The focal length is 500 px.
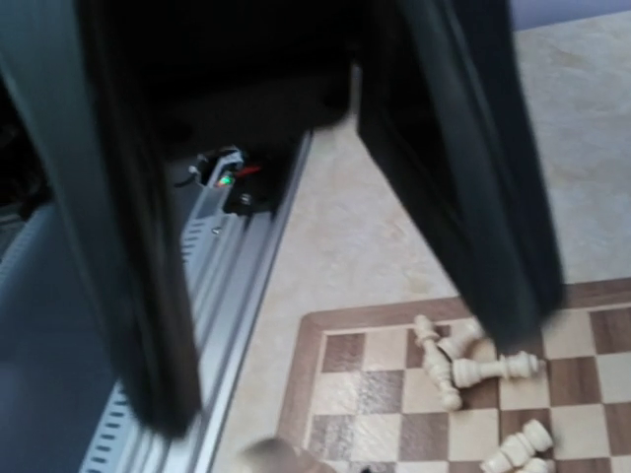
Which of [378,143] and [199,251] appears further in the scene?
[199,251]

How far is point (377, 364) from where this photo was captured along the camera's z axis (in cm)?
32.6

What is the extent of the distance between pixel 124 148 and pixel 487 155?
45 mm

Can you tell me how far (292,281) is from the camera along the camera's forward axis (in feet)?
1.47

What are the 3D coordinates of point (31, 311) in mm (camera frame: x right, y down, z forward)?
(-353, 95, 582)

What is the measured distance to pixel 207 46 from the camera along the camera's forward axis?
102 mm

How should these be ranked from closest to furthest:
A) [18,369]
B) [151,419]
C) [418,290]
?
[151,419] < [418,290] < [18,369]

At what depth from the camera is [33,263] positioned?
667mm

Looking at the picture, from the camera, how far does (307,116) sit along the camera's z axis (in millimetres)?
120

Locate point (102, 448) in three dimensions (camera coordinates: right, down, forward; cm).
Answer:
(-17.8, 18.1, 39.3)

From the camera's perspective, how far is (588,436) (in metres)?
0.24

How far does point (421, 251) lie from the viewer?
0.41m

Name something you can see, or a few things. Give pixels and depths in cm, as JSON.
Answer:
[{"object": "metal rail", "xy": [227, 286], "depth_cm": 47.4}]

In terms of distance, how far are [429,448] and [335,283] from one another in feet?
0.59

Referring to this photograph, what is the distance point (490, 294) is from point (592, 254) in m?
0.33

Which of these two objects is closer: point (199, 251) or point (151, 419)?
point (151, 419)

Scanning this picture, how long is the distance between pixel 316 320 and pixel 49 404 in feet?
0.97

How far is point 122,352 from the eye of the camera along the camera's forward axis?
0.05m
